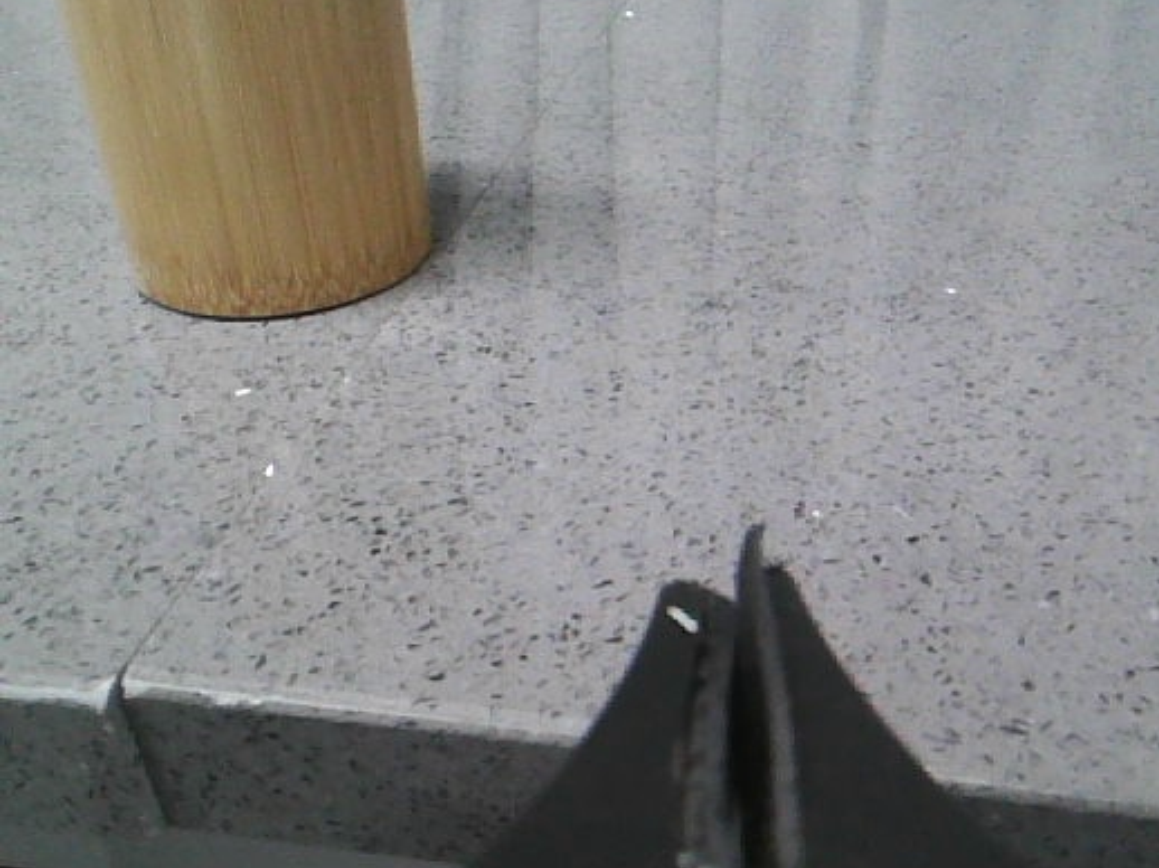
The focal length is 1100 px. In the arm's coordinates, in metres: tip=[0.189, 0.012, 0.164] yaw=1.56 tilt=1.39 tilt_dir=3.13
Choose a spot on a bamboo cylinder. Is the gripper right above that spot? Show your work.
Bamboo cylinder: at (236, 70)
Where the gripper would land: below the picture
Gap right in the picture ≈ -0.111 m
Gap up in the picture ≈ 0.168 m
Picture right, in the arm's axes = (cos(yaw), sin(yaw)) = (cos(1.56), sin(1.56)) = (0.011, 1.000)
Picture up, in the arm's axes = (-sin(yaw), cos(yaw)) = (-1.000, 0.011)
Move = gap right × picture right + gap up × picture up = -0.111 × (0.011, 1.000) + 0.168 × (-1.000, 0.011) = (-0.169, -0.109) m
Target = tip + move = (0.189, 0.012) + (-0.169, -0.109) = (0.020, -0.097) m
Length of the move = √((-0.169)² + (-0.109)²) = 0.201 m
Lined up (within 0.02 m)? 0.201 ≥ 0.02, so no
